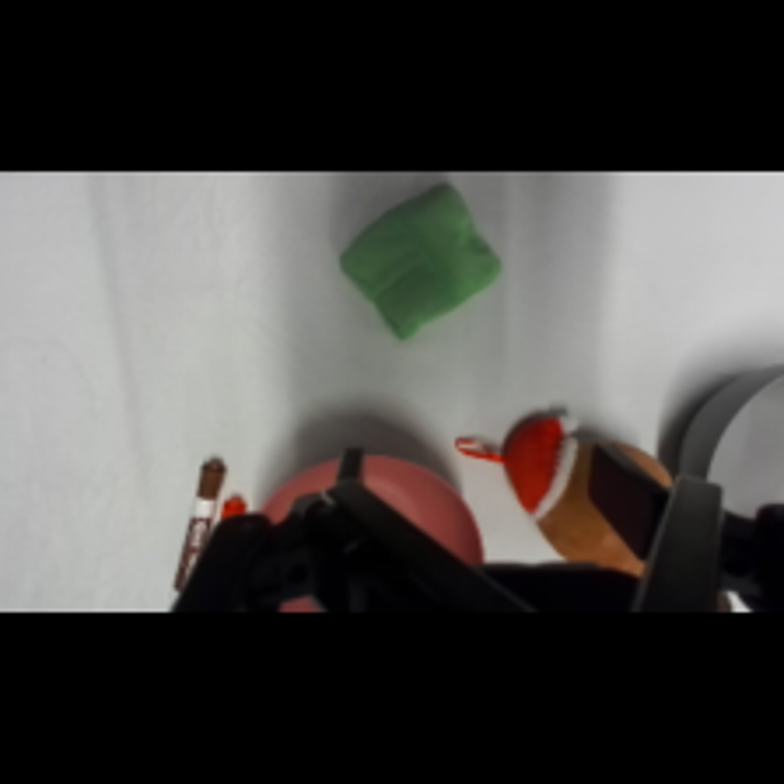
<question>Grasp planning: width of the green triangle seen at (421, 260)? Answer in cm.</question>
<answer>10 centimeters</answer>
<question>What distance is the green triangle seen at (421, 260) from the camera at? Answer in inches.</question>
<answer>11 inches</answer>
